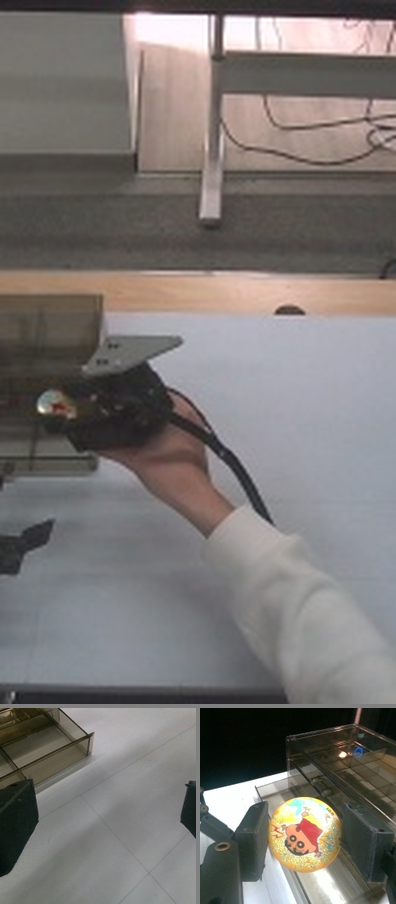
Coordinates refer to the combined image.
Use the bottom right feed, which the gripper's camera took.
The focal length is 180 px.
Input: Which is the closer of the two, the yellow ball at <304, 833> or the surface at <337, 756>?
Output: The yellow ball at <304, 833>.
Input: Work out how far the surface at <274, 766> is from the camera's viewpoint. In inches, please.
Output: 35.7 in.
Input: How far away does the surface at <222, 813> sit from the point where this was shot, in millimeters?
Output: 298 mm.
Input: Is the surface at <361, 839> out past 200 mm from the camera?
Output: No.
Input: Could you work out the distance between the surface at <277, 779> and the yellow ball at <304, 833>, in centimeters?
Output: 29.5 cm.
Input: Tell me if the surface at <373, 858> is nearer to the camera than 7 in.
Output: Yes.
